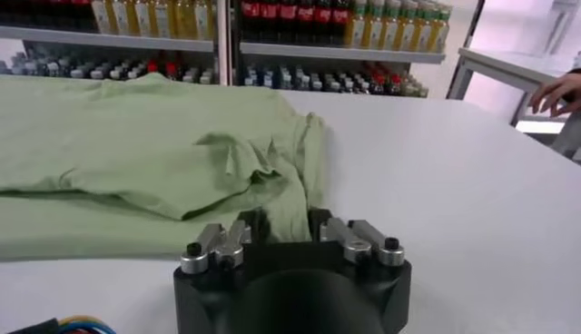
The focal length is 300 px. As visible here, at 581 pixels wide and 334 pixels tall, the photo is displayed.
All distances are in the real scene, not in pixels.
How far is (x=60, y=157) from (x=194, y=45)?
1.019 m

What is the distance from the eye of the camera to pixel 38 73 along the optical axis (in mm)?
1160

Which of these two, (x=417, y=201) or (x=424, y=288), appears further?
(x=417, y=201)

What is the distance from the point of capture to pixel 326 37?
4.059 ft

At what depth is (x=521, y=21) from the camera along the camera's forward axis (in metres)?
1.844

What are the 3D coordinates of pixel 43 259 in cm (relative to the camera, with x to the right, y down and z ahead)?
(-16.4, 6.0, 19.3)

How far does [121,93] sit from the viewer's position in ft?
1.327

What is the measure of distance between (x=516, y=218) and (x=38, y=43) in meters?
1.836

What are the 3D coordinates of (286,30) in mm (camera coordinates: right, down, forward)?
(-30, -562, 1208)

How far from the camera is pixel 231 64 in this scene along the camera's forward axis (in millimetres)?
1160

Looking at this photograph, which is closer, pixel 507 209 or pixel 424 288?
pixel 424 288

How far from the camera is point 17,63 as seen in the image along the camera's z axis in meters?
1.215

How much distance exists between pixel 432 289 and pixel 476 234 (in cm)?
7.7

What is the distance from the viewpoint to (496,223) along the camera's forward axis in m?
0.246

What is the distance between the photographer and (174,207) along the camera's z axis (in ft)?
0.742

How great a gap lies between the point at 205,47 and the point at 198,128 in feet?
3.142

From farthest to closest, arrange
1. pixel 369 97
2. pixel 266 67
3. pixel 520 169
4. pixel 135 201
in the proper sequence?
1. pixel 266 67
2. pixel 369 97
3. pixel 520 169
4. pixel 135 201
